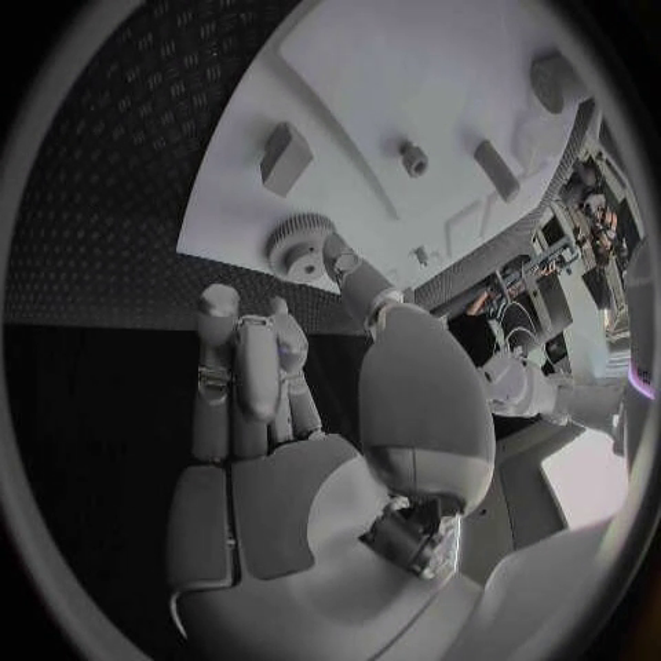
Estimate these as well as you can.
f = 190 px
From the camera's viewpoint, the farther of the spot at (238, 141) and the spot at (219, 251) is the spot at (219, 251).
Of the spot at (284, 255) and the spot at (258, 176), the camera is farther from the spot at (284, 255).
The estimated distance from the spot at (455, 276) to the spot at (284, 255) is 445 mm.
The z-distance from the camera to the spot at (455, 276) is 392 mm.
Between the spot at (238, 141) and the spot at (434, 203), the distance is 154 mm.
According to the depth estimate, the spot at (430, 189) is 116 mm from the camera.
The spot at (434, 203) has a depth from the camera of 132 mm.
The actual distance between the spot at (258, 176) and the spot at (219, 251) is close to 58 mm.
